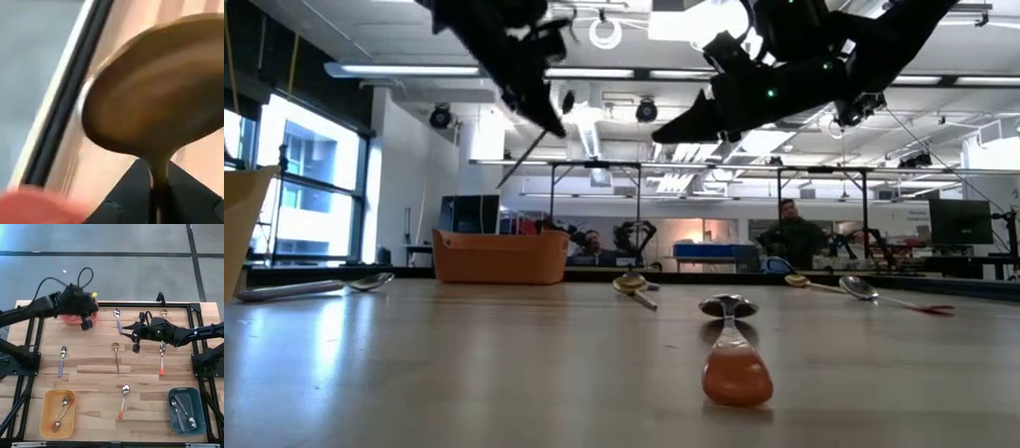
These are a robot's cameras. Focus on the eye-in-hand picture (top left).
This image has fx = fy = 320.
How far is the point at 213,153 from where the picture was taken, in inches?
Its depth is about 12.5 inches.

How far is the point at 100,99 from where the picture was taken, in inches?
Its depth is about 3.1 inches.

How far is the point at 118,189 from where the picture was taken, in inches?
Its depth is about 3.2 inches.

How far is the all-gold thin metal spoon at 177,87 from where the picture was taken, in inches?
Its depth is about 3.1 inches.

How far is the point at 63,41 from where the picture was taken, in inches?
Its depth is about 64.7 inches.

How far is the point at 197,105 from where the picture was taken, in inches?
Its depth is about 3.2 inches.

